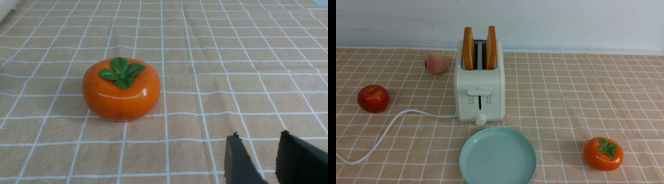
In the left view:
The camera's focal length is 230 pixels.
depth of the spot at pixel (273,8) ... 54.8 cm
viewer distance to the spot at pixel (279,128) ... 28.3 cm
range to the spot at pixel (81,163) ... 24.4 cm
distance the persimmon seen at (120,92) to the spot at pixel (81,163) ... 8.4 cm
depth to the persimmon seen at (120,92) ... 24.8 cm
estimated depth of the spot at pixel (304,26) ... 48.3 cm
the spot at pixel (156,127) depth value ... 28.0 cm
